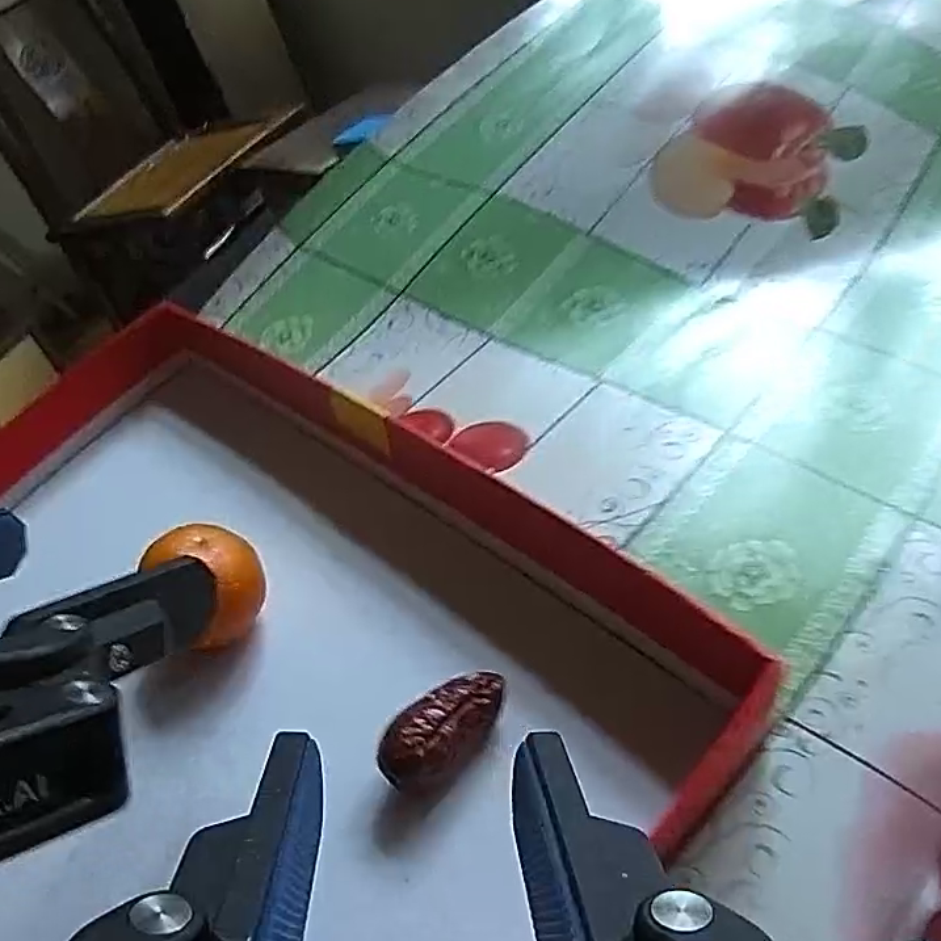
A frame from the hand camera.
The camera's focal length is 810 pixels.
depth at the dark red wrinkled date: 167mm
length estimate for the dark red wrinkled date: 31mm
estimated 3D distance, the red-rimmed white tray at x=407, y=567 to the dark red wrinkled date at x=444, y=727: 59mm
